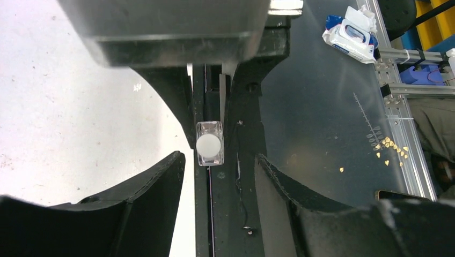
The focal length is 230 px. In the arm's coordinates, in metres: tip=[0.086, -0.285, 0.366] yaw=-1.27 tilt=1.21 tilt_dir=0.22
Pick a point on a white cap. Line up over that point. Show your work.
White cap: pixel (207, 143)
Spot straight below the gripper: (218, 157)
Error right in the image ~ -0.008 m
Error up in the image ~ 0.009 m
Image right, in the arm's axes = (cos(yaw), sin(yaw)) = (cos(-1.27), sin(-1.27)) = (0.296, -0.955)
Image up, in the arm's axes = (-sin(yaw), cos(yaw)) = (0.955, 0.296)
Move = error right * image right + error up * image up = -0.008 * (0.296, -0.955) + 0.009 * (0.955, 0.296) = (0.006, 0.010) m
Goal = tip + move = (0.086, -0.285) + (0.006, 0.010) = (0.092, -0.275) m
Distance to move = sqrt(0.006**2 + 0.010**2) = 0.012 m
Lined up to begin with (within 0.02 m)? 0.012 < 0.02, so yes
